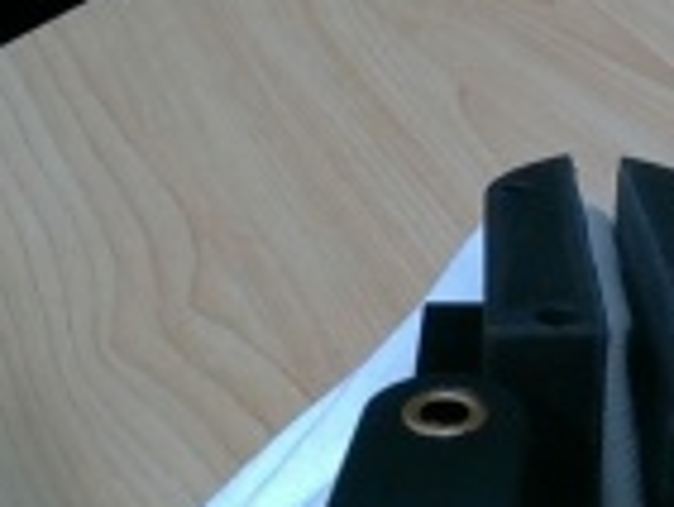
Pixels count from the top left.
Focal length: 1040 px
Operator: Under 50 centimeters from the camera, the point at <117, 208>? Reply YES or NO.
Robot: YES.
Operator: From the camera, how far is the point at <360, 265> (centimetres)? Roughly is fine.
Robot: 31 centimeters.
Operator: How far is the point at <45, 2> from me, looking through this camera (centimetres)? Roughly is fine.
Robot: 54 centimeters.
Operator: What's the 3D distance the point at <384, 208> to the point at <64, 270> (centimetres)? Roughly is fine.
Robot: 11 centimeters.
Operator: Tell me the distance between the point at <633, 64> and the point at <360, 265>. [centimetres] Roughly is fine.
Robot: 11 centimeters.
